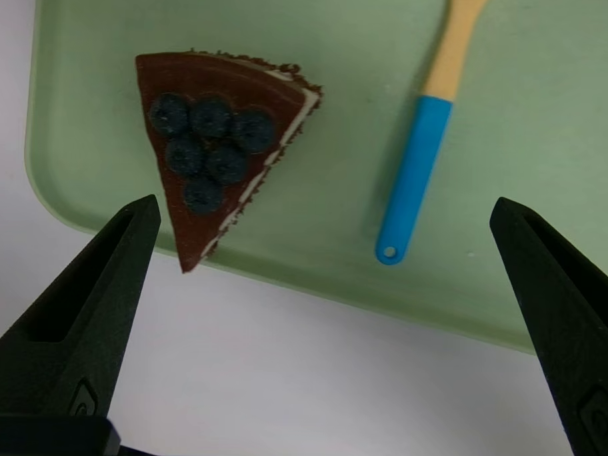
[INFO] the green tray near (x=557, y=189) distance from viewpoint: 209 mm
[INFO] depth of the surface at (x=376, y=204): 216 mm
[INFO] far object the surface at (x=285, y=418) vs the surface at (x=566, y=100): The surface at (x=285, y=418)
[INFO] lens-to-surface at (x=105, y=17) distance: 202 mm
[INFO] proximity winner the surface at (x=524, y=165) vs the surface at (x=480, y=389): The surface at (x=524, y=165)
[INFO] distance from camera to the surface at (x=261, y=260): 227 mm
[INFO] distance between the green tray near (x=557, y=189) and the surface at (x=376, y=204): 85 mm
